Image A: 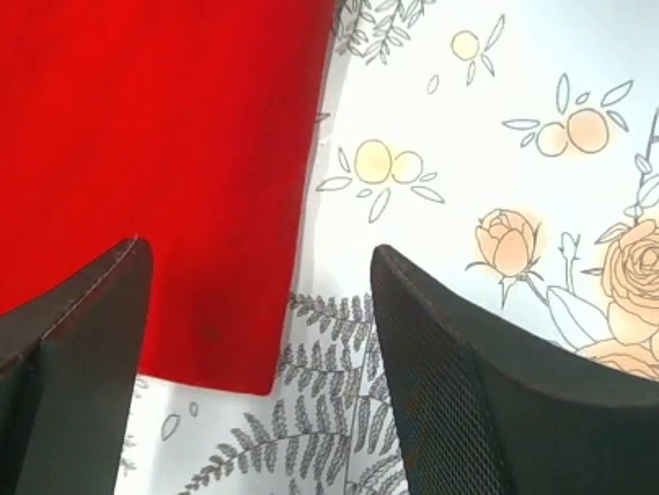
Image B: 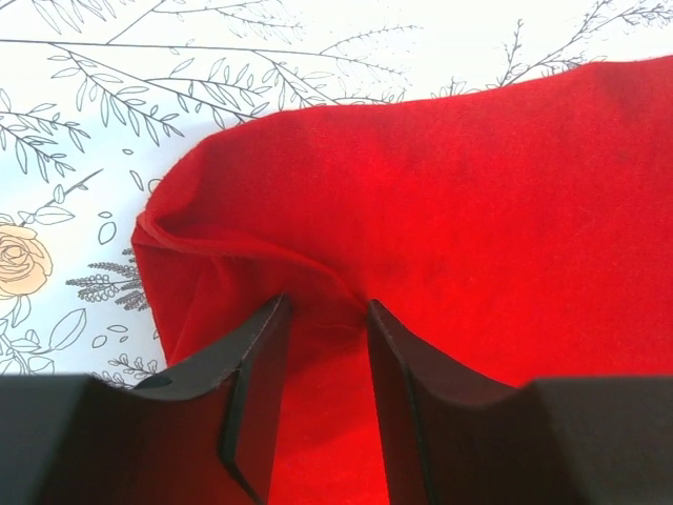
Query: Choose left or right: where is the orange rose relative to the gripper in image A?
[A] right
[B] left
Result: A
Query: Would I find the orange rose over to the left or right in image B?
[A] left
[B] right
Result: A
